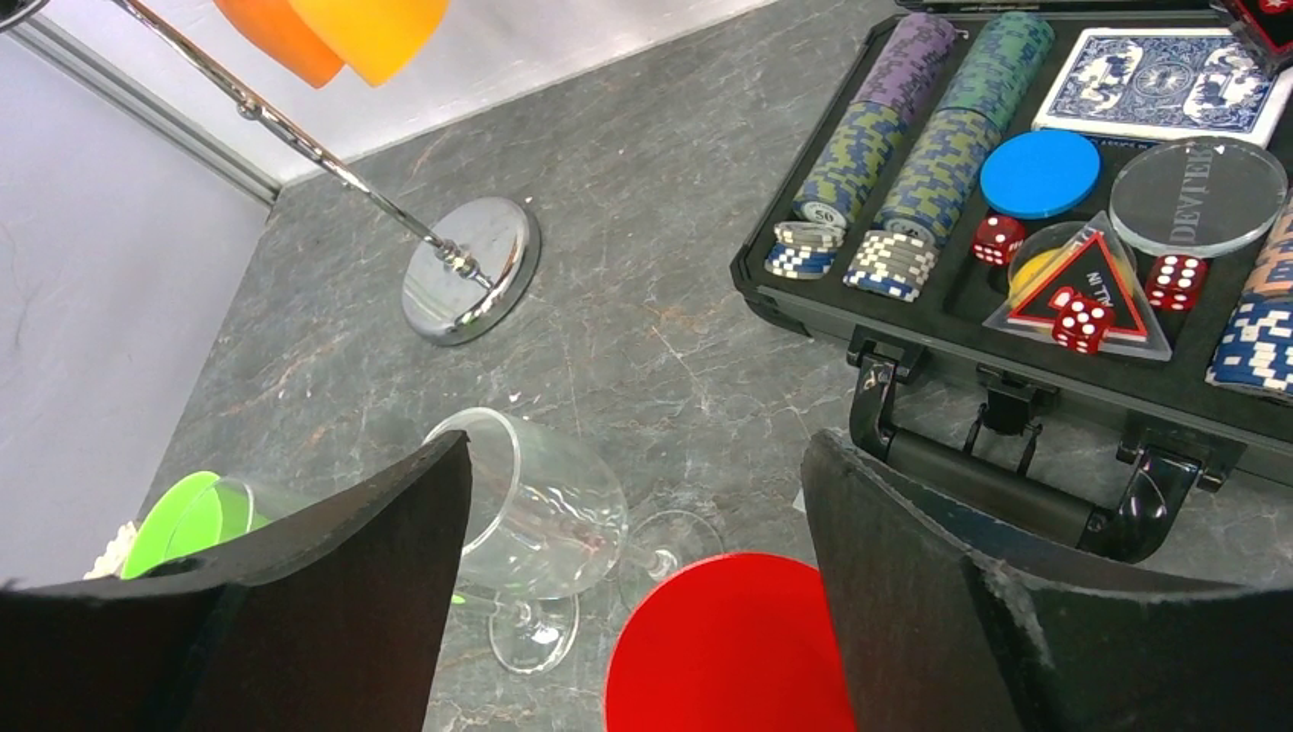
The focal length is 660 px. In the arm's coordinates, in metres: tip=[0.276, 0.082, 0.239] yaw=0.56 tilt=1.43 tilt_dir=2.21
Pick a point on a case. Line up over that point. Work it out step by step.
Case: at (1205, 430)
Going straight down, the gripper lands at: (860, 608)
Gap right in the picture ~ 0.146 m
Gap up in the picture ~ 0.043 m
Picture right, in the arm's axes = (cos(yaw), sin(yaw)) = (cos(0.56), sin(0.56)) = (0.847, 0.531)
Picture up, in the arm's axes = (-sin(yaw), cos(yaw)) = (-0.531, 0.847)
Move = gap right * picture right + gap up * picture up = 0.146 * (0.847, 0.531) + 0.043 * (-0.531, 0.847) = (0.101, 0.114) m
Goal = tip + move = (0.276, 0.082) + (0.101, 0.114) = (0.377, 0.196) m
Distance to move = sqrt(0.101**2 + 0.114**2) = 0.152 m
Lined up already (within 0.02 m)? 0.152 >= 0.02, so no
